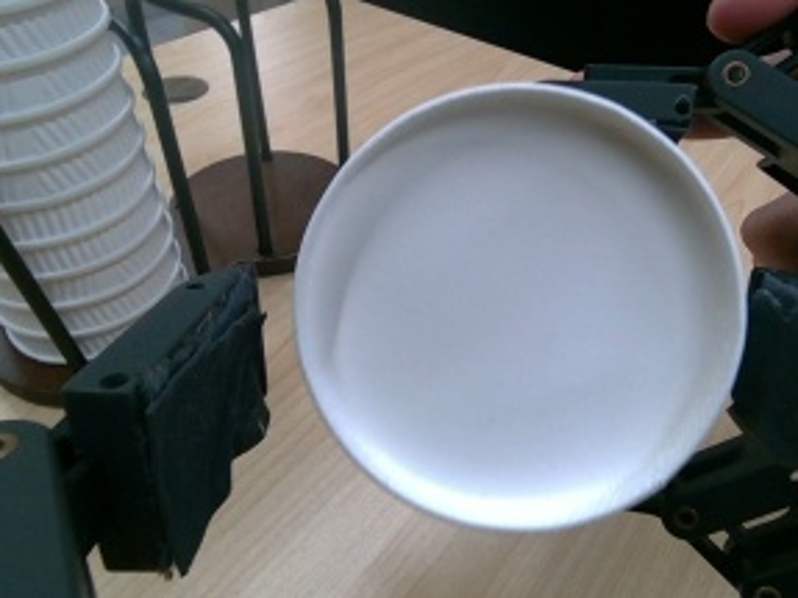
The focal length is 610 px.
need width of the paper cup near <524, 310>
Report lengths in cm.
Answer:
5
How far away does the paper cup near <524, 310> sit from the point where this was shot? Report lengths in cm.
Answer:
7
